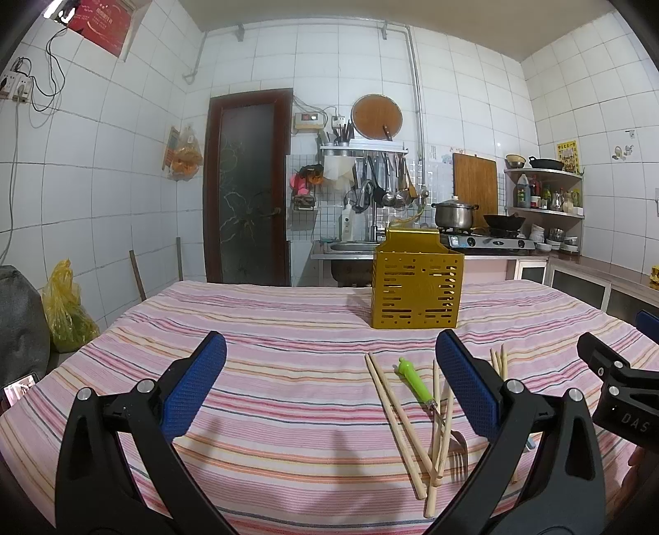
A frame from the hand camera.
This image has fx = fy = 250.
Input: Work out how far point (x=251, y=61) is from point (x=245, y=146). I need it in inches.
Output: 29.9 inches
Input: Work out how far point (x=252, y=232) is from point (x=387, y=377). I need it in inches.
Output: 64.2 inches
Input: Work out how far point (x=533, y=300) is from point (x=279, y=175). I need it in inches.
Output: 63.4 inches
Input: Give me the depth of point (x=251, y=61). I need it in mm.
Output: 1463 millimeters
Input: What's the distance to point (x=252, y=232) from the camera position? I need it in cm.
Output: 174.2 centimeters
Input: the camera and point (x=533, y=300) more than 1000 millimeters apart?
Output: No
